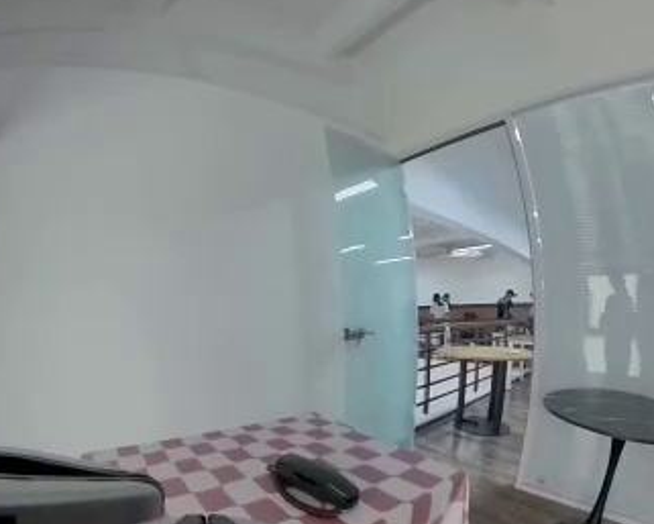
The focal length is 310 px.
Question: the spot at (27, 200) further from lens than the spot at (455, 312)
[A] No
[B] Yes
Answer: [A]

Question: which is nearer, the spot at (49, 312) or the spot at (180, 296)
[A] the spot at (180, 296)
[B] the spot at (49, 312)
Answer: [B]

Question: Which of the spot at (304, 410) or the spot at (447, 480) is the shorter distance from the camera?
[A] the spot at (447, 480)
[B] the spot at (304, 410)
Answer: [A]

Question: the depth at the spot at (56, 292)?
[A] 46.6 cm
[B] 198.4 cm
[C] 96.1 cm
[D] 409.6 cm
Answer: [C]

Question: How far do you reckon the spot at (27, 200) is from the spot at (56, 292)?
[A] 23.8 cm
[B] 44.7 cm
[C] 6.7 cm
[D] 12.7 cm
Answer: [B]

